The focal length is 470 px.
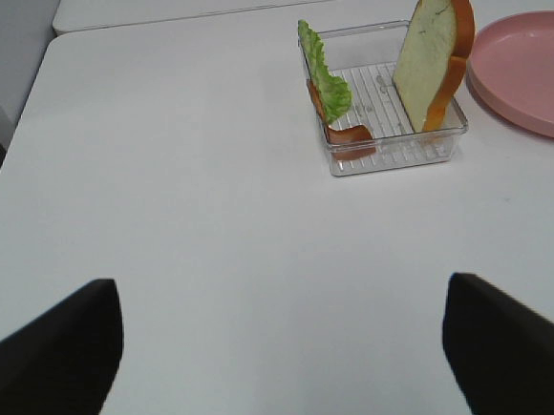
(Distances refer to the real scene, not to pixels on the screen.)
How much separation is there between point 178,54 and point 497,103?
0.397 metres

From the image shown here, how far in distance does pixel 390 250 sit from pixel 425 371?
0.341ft

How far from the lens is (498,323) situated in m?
0.096

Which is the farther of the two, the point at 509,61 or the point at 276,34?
the point at 276,34

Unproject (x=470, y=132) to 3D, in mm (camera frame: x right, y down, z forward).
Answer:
(204, -80, 495)

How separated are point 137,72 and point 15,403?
0.584 m

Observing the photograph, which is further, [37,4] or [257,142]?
[37,4]

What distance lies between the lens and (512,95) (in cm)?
51.3

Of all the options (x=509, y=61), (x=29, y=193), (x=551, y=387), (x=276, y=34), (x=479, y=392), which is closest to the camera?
(x=551, y=387)

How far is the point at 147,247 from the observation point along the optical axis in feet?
1.427

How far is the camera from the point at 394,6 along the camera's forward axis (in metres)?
0.657

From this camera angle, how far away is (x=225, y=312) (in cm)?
38.9

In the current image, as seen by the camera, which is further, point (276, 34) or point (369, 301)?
point (276, 34)

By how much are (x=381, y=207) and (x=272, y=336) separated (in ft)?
0.521

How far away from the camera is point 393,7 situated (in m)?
0.656

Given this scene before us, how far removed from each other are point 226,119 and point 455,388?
35.2 cm

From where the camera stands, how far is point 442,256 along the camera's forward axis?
40.5 centimetres

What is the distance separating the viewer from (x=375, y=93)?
0.545m

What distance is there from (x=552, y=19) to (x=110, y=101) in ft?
1.789

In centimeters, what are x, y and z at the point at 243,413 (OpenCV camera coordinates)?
(-2.4, 14.4, 34.1)

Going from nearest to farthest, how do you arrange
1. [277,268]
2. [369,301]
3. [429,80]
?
[369,301], [277,268], [429,80]

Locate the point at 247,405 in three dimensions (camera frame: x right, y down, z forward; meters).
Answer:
(-0.021, 0.140, 0.343)

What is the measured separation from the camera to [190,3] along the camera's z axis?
27.67 inches
